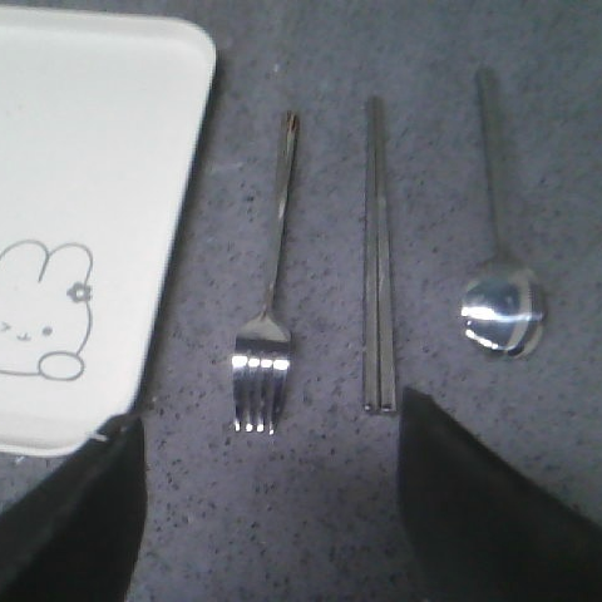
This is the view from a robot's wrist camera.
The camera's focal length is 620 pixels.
Counting only the direction the gripper points, the cream tray at x=118, y=151 is ahead of the jaw tips by 24cm.
Distance from the fingertips to the spoon at x=502, y=302: 20cm.
The off-center distance of the cream tray at x=118, y=151 from the gripper centerline is 8cm to the left.
The scene depth at the fork at x=265, y=329 is 28cm.
In the eye-in-hand camera, the up/down gap between the gripper's aim and the cream tray at x=118, y=151 is 2cm up.
